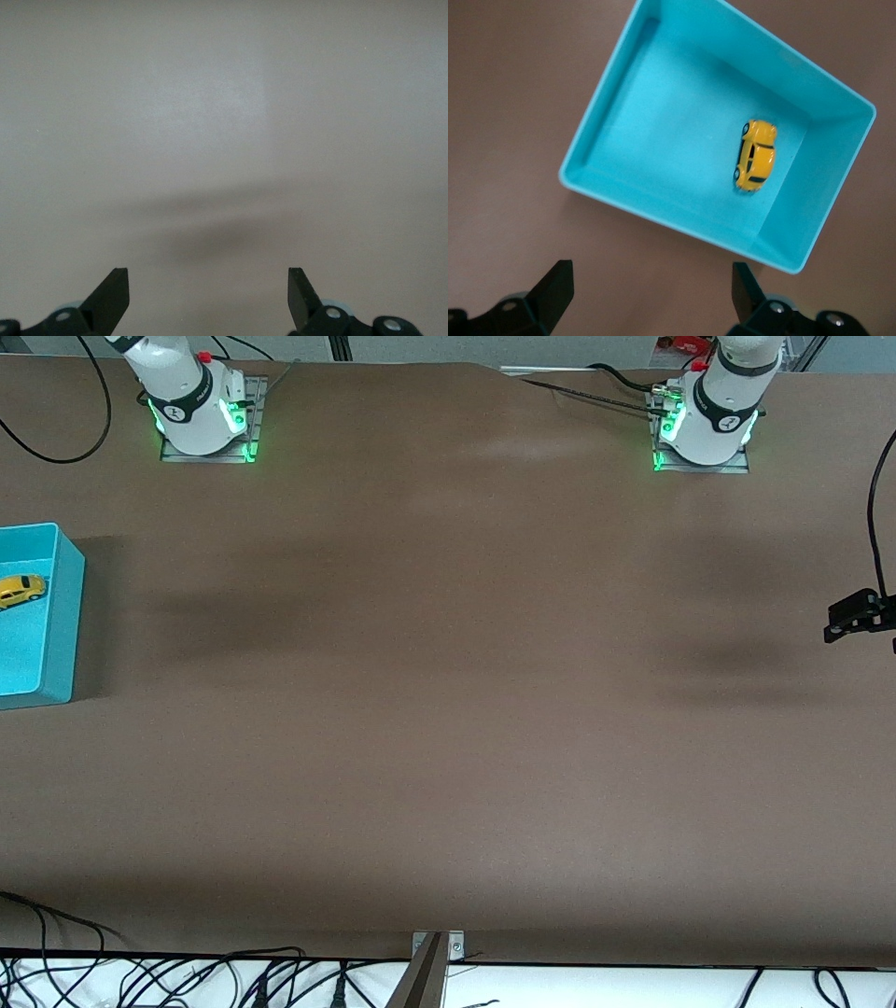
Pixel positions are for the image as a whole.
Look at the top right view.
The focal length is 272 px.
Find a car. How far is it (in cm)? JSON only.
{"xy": [756, 156], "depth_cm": 38.6}
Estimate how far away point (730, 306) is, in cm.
45.1
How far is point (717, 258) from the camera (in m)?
0.433
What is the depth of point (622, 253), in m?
0.394
